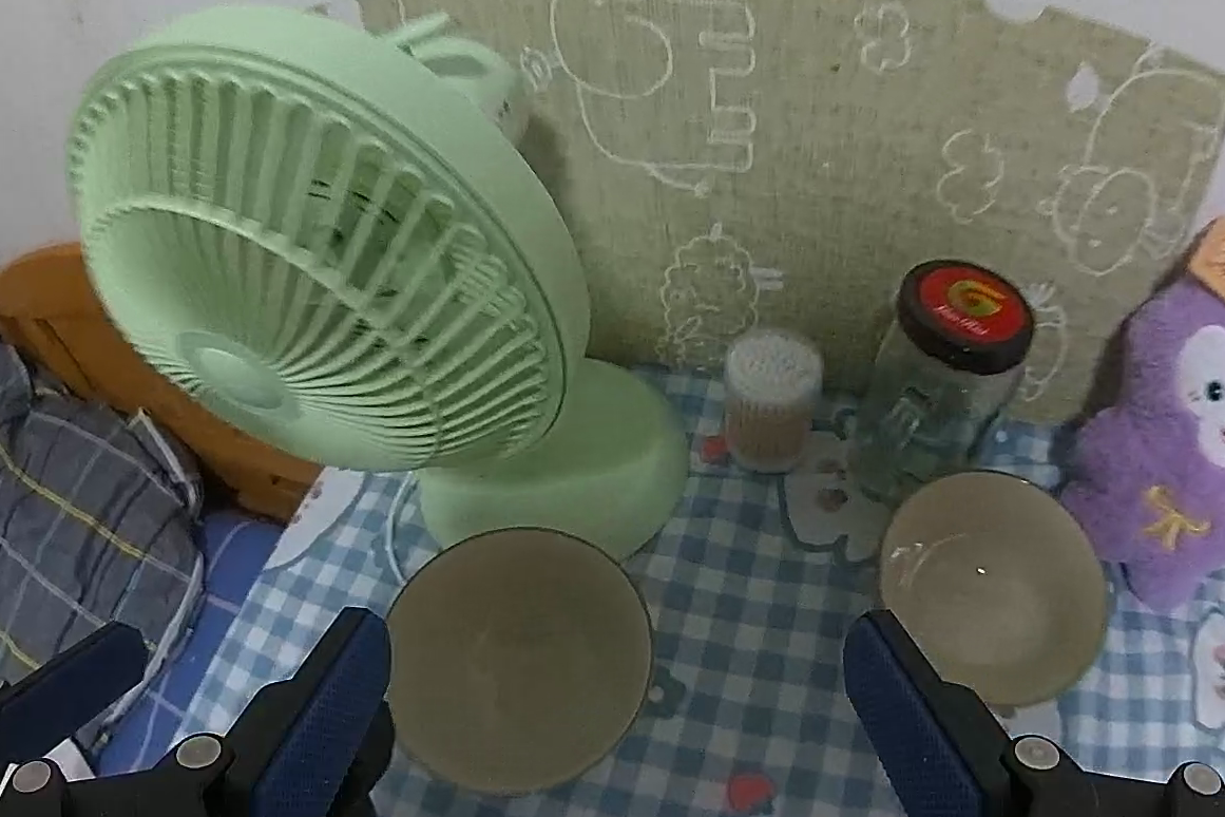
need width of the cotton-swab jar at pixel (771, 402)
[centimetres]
Width-wise, the cotton-swab jar at pixel (771, 402) comes in at 5.3 cm.
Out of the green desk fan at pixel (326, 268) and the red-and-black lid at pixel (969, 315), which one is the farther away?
For the green desk fan at pixel (326, 268) versus the red-and-black lid at pixel (969, 315), the deeper object is the red-and-black lid.
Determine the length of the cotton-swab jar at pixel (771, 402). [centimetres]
The maximum extent of the cotton-swab jar at pixel (771, 402) is roughly 8.8 cm.
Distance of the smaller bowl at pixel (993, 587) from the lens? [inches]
The camera is separated from the smaller bowl at pixel (993, 587) by 11.6 in.
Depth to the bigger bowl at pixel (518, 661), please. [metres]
From where the picture was taken, the bigger bowl at pixel (518, 661) is about 0.309 m away.
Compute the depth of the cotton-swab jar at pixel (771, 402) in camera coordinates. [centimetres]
The cotton-swab jar at pixel (771, 402) has a depth from the camera of 34.9 cm.
